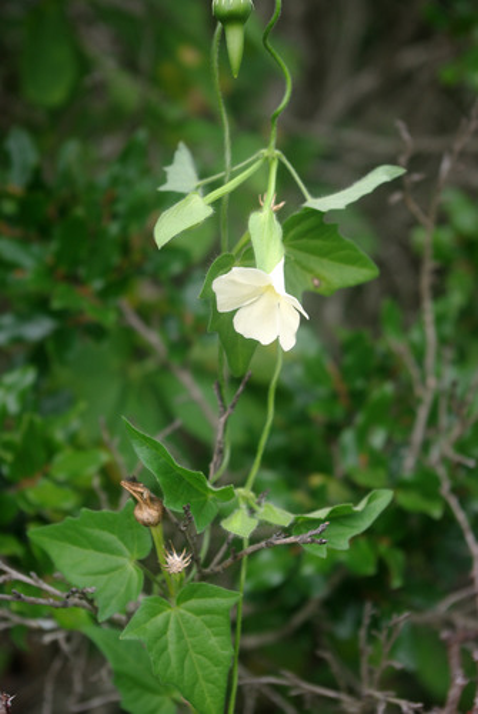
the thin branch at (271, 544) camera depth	46.6 centimetres
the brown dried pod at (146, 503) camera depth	46.9 centimetres
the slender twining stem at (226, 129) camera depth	48.2 centimetres
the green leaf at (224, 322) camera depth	47.7 centimetres
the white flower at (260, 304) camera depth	45.8 centimetres
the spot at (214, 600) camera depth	46.5 centimetres
